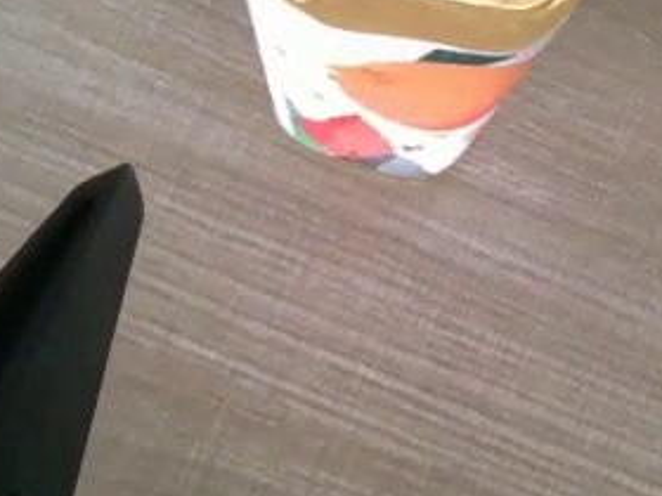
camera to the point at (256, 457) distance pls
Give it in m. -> 0.218 meters
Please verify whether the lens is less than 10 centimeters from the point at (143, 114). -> No
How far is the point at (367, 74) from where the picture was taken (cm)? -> 13.2 centimeters
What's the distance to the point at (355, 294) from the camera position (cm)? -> 22.4 centimeters
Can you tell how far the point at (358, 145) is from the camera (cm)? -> 19.0 centimeters
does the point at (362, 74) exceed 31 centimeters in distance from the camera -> No
